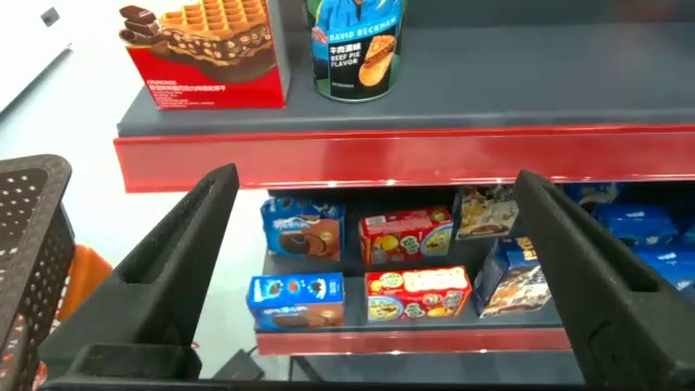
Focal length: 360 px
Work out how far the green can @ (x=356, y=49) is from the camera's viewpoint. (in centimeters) 23.4
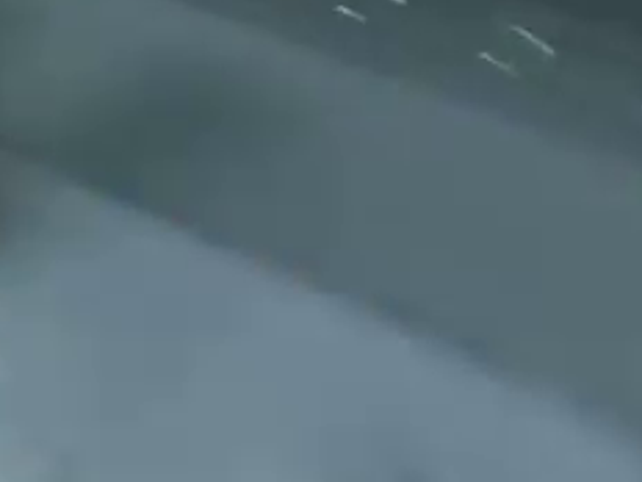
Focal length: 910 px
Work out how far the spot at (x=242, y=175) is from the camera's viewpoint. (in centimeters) 41.7
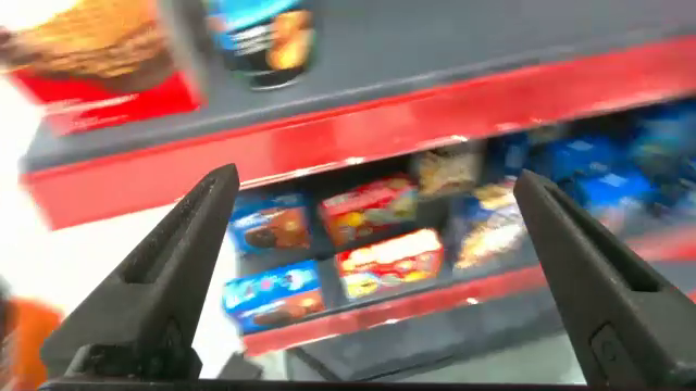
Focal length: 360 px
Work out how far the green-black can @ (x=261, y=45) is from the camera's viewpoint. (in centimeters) 22.3
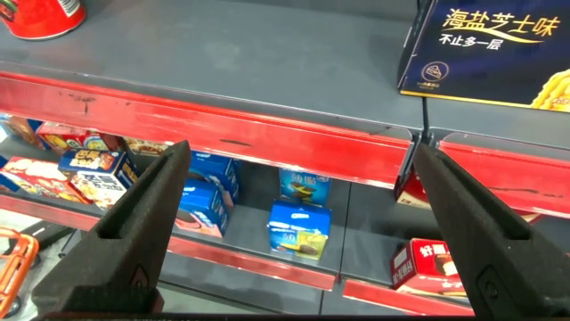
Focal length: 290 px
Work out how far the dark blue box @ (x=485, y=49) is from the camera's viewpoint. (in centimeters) 18.1
